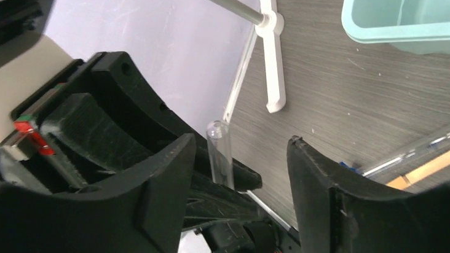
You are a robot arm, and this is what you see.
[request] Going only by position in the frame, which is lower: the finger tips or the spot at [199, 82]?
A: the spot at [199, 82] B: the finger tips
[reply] B
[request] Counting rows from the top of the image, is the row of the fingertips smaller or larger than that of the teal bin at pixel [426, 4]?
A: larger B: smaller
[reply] A
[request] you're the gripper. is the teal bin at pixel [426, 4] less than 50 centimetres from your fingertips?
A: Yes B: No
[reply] A
